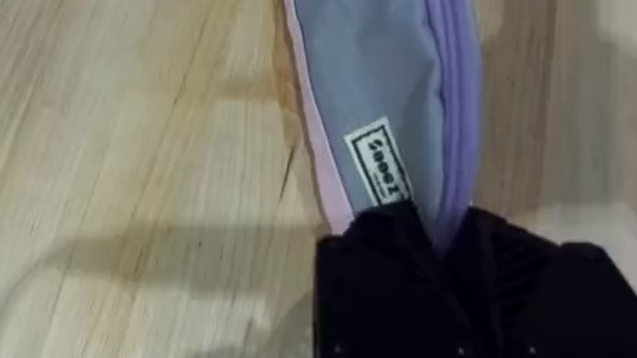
Which is at less depth: the bag at (386, 76) or the surface at (147, 208)? Answer in JSON.
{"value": "bag at (386, 76)"}

how far away is the surface at (616, 205) from the camera in this shot
Use centimeters. No need to be exact. Answer in JSON.
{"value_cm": 28}

Quick one: the surface at (145, 357) nearer the lens than the surface at (346, 274)? Answer in JSON.
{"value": false}

Judge whether the surface at (493, 25) lies more than 70 centimeters away from the camera. Answer in JSON.
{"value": false}

Which is farther out, the surface at (347, 253) or the surface at (100, 173)? Answer in JSON.
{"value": "surface at (100, 173)"}

Measure the straight-line distance from the surface at (346, 274) to the bag at (386, 76). Use centimeters. No need to be exact. Answer in JSON.
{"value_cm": 8}

How far is the surface at (100, 173) from the surface at (145, 357)? Use centimeters. No need to be exact. Answer in JSON.
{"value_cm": 9}

